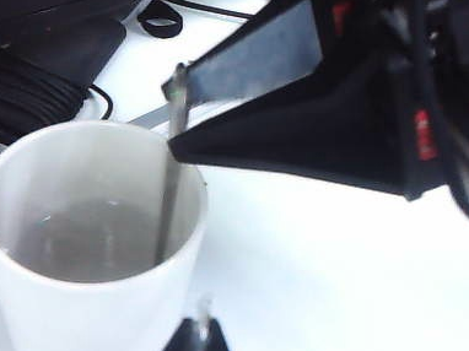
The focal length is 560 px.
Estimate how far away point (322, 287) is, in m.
0.34
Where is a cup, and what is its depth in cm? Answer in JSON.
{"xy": [92, 312], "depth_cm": 19.0}
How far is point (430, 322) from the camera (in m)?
0.34
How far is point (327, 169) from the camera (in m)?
0.19
